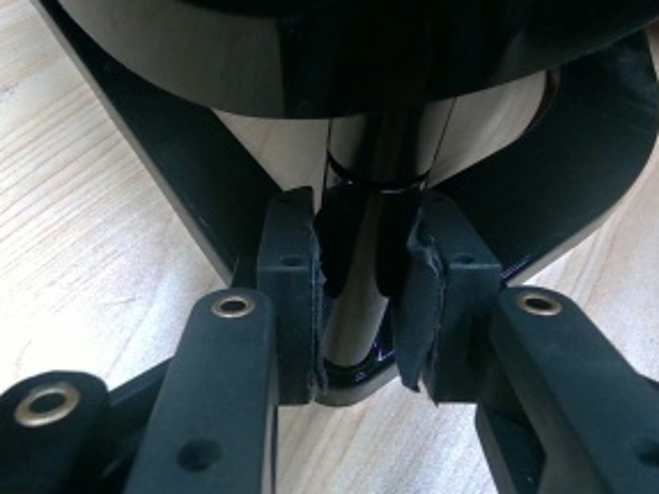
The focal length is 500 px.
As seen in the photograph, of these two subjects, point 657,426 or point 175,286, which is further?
point 175,286

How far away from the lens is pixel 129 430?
6.4 cm

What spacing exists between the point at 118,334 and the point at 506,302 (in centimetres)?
10.6

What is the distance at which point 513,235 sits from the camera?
150 millimetres

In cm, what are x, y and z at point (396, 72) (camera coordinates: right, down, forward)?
(0.8, -2.0, 5.6)

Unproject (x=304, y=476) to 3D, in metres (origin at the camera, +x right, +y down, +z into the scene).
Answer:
(-0.006, 0.055, 0.119)

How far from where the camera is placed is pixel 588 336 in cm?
6.8

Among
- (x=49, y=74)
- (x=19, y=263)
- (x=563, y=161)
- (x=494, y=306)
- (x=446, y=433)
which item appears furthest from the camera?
(x=49, y=74)

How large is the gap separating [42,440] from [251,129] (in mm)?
149

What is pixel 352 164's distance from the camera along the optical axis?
81 mm

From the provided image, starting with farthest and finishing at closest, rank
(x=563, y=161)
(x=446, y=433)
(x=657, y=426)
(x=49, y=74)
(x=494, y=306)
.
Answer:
(x=49, y=74) → (x=563, y=161) → (x=446, y=433) → (x=494, y=306) → (x=657, y=426)

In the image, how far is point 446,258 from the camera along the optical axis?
80 millimetres

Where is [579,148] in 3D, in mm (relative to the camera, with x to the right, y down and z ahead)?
(89, -35, 178)

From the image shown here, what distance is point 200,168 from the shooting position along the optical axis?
0.157 meters

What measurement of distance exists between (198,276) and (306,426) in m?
0.055

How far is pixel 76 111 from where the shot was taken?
18.9 cm

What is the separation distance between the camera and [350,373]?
113mm

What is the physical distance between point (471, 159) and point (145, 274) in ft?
0.405

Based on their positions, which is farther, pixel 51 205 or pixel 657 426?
pixel 51 205

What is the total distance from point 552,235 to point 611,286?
2.6cm

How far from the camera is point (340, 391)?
0.397ft

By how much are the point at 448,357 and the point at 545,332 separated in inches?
0.74

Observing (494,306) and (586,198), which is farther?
(586,198)
